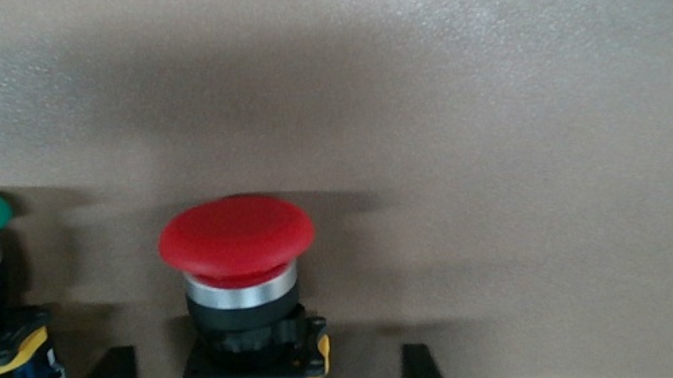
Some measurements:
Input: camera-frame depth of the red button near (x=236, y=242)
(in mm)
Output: 131
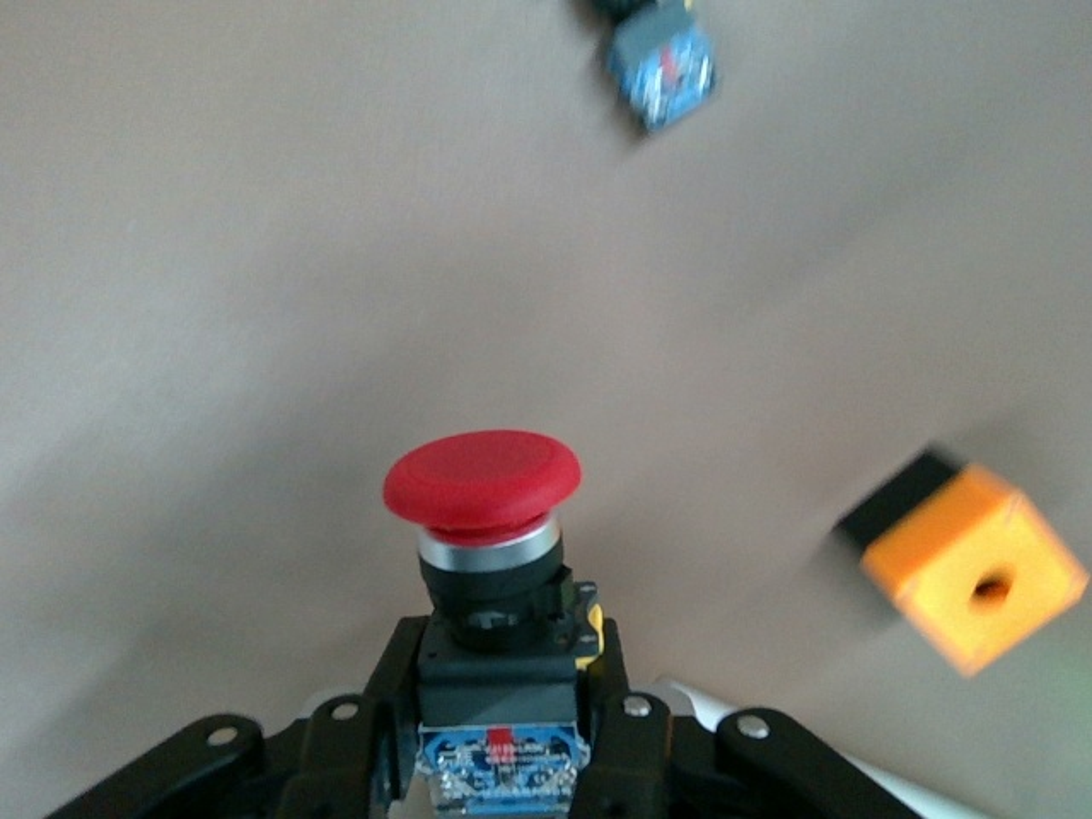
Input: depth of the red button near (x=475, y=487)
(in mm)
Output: 127
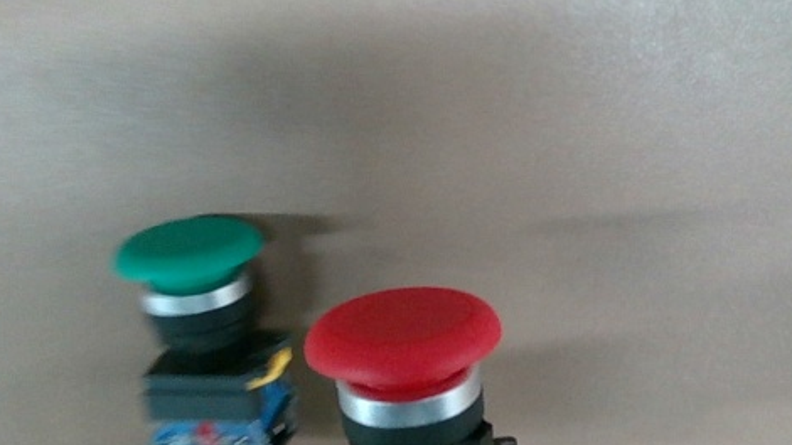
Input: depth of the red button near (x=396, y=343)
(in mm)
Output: 127
